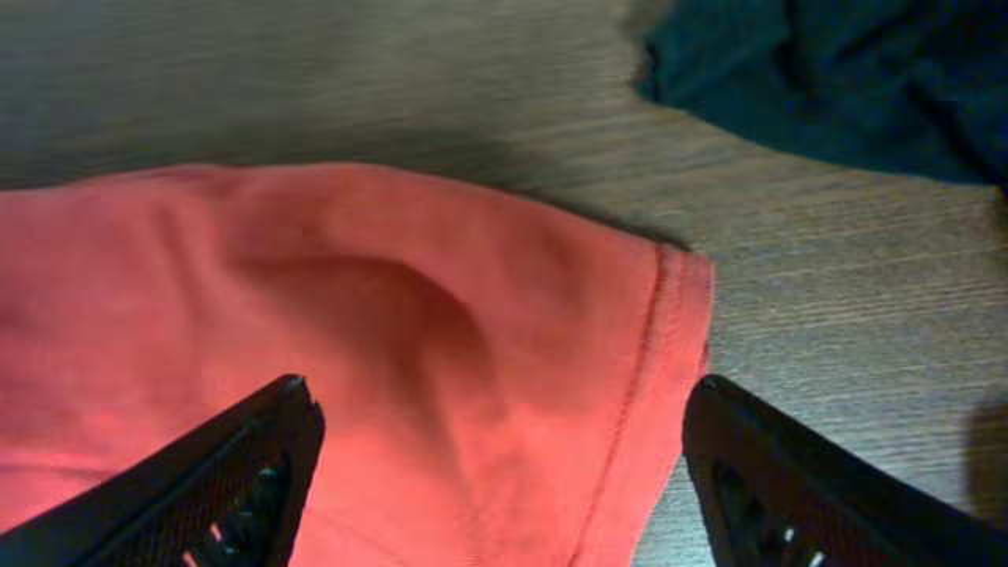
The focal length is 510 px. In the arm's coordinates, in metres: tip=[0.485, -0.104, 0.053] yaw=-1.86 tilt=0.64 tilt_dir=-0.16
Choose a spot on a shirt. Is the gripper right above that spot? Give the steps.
Shirt: pixel (394, 315)
Spot straight below the gripper: (516, 442)
Error right in the image ≈ -0.034 m
Error up in the image ≈ 0.035 m
Image right, in the arm's axes = (cos(yaw), sin(yaw)) = (cos(-1.86), sin(-1.86)) = (-0.285, -0.958)
Image up, in the arm's axes = (-sin(yaw), cos(yaw)) = (0.958, -0.285)
Move = error right × image right + error up × image up = -0.034 × (-0.285, -0.958) + 0.035 × (0.958, -0.285) = (0.043, 0.023) m
New position = tip + move = (0.485, -0.104) + (0.043, 0.023) = (0.528, -0.081) m
Distance to move = √(0.043² + 0.023²) = 0.049 m
Lined up (within 0.02 m)? 0.049 ≥ 0.02, so no
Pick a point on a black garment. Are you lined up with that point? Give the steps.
Black garment: pixel (835, 71)
Spot straight below the gripper: (516, 442)
Error right in the image ≈ 0.088 m
Error up in the image ≈ 0.098 m
Image right, in the arm's axes = (cos(yaw), sin(yaw)) = (cos(-1.86), sin(-1.86)) = (-0.285, -0.958)
Image up, in the arm's axes = (-sin(yaw), cos(yaw)) = (0.958, -0.285)
Move = error right × image right + error up × image up = 0.088 × (-0.285, -0.958) + 0.098 × (0.958, -0.285) = (0.069, -0.112) m
New position = tip + move = (0.485, -0.104) + (0.069, -0.112) = (0.554, -0.216) m
Distance to move = √(0.069² + (-0.112)²) = 0.132 m
Lined up (within 0.02 m)? 0.132 ≥ 0.02, so no
